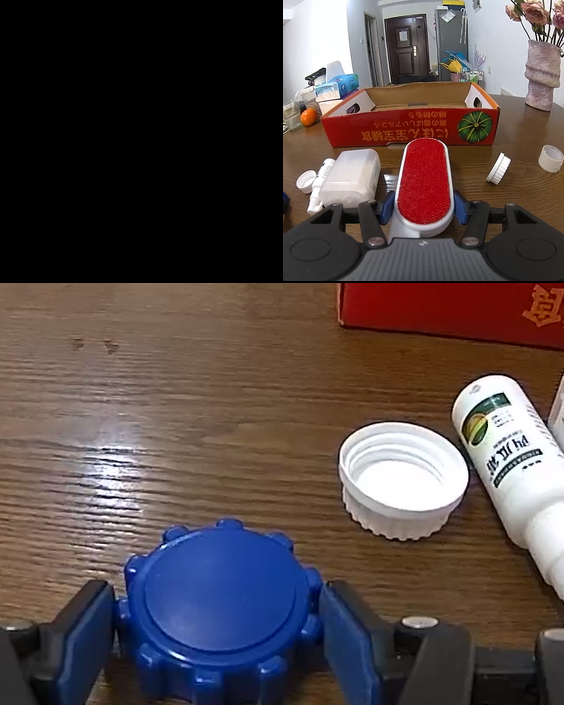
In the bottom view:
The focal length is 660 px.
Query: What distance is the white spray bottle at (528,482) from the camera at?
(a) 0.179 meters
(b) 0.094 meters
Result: (a) 0.179 meters
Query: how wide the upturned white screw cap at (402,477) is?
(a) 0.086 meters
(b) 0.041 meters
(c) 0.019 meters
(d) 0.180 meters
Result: (b) 0.041 meters
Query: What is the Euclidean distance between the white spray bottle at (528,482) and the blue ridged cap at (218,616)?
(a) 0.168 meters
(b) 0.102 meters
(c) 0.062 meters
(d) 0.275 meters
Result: (b) 0.102 meters
